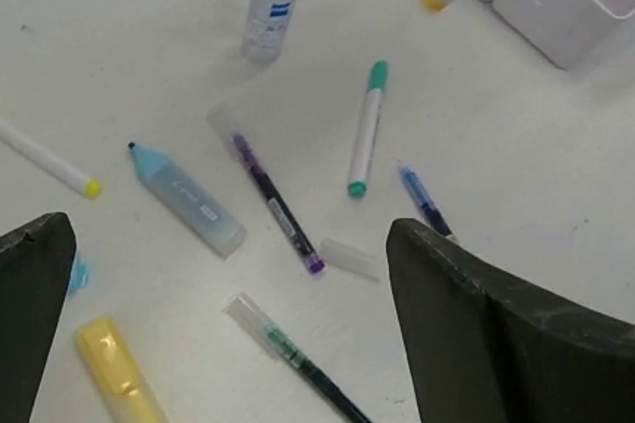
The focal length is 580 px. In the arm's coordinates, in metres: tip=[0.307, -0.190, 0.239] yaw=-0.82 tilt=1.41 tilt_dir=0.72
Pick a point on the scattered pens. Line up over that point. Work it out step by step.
Scattered pens: at (274, 201)
Spot straight below the gripper: (179, 380)
Error right in the picture ≈ 0.057 m
Error up in the picture ≈ 0.117 m
Picture right, in the arm's axes = (cos(yaw), sin(yaw)) = (cos(-0.82), sin(-0.82)) = (0.682, -0.731)
Picture up, in the arm's axes = (-sin(yaw), cos(yaw)) = (0.731, 0.682)
Move = error right × picture right + error up × picture up = 0.057 × (0.682, -0.731) + 0.117 × (0.731, 0.682) = (0.124, 0.038) m
Goal = tip + move = (0.307, -0.190) + (0.124, 0.038) = (0.431, -0.152) m
Length of the move = √(0.124² + 0.038²) = 0.130 m
Lined up before moving (within 0.02 m)? 0.130 ≥ 0.02, so no
